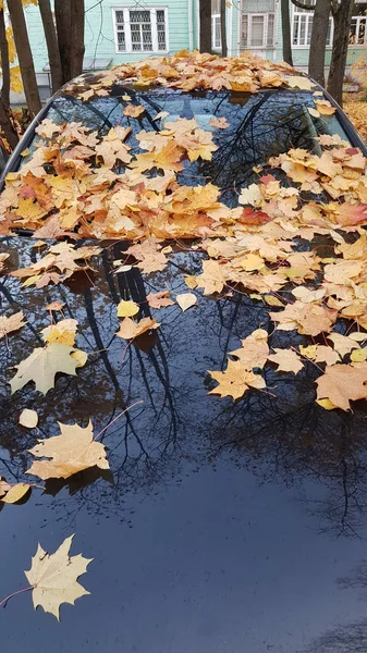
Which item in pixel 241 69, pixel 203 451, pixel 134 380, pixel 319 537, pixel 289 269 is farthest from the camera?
pixel 241 69

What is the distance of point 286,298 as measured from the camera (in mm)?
1700

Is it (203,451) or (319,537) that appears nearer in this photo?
(319,537)

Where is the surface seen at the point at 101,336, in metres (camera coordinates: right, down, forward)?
(-0.26, 0.03, 1.53)

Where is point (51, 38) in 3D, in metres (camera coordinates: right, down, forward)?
(-1.54, -3.36, 5.70)

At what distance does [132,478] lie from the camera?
3.53 feet

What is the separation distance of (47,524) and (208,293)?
3.14 feet

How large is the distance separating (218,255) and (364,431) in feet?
3.25

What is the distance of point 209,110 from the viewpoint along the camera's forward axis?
9.25ft

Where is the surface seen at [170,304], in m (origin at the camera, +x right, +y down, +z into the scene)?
(-0.04, -0.08, 1.67)

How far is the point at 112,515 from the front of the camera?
1004 mm

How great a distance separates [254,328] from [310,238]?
729mm

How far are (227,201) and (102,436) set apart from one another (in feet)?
4.94

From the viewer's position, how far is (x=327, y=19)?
607 centimetres

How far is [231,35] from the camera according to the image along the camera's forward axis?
17375 mm

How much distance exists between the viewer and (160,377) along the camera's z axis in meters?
1.35

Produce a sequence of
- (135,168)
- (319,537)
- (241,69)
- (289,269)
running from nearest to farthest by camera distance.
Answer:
(319,537) → (289,269) → (135,168) → (241,69)

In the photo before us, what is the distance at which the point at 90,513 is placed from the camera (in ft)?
3.33

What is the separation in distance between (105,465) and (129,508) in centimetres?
14

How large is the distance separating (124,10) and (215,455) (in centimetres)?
1989

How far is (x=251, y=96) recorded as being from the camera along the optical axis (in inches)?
113

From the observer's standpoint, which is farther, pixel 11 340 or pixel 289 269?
pixel 289 269

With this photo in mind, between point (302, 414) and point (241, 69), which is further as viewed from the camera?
point (241, 69)
